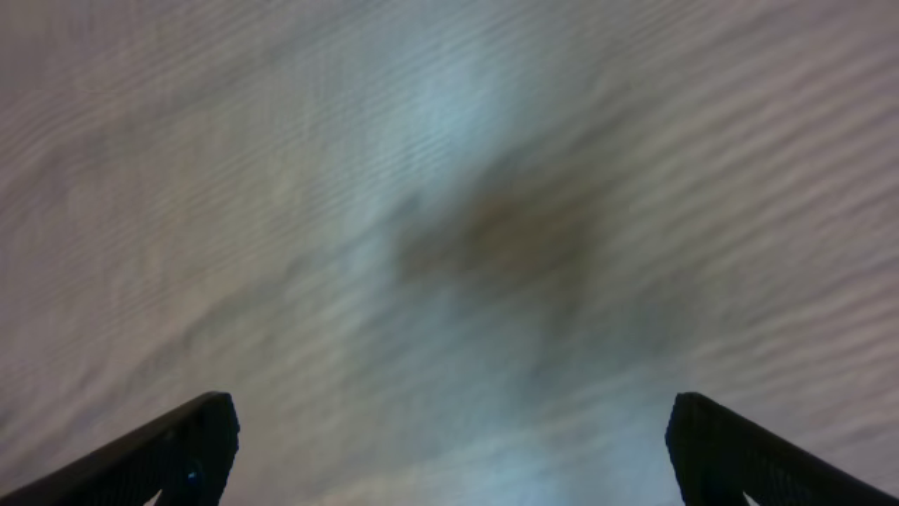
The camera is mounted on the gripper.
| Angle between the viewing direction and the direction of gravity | 13° |
